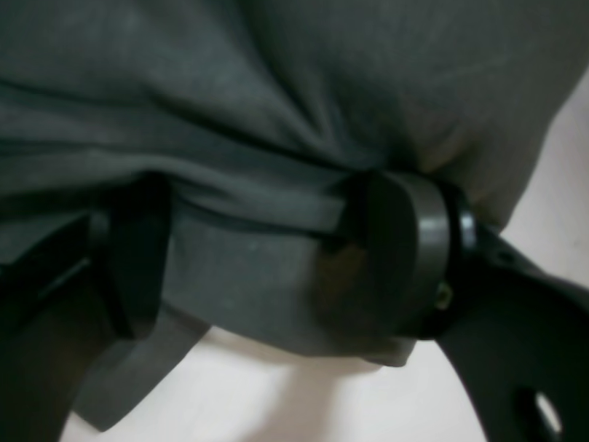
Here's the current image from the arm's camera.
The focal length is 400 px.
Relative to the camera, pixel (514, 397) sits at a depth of 7 cm.
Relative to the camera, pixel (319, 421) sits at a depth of 14 cm.
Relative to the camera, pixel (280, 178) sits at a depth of 10 cm.
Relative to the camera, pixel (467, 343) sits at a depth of 8 cm.
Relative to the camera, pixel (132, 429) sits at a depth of 14 cm.
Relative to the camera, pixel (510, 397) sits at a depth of 7 cm.
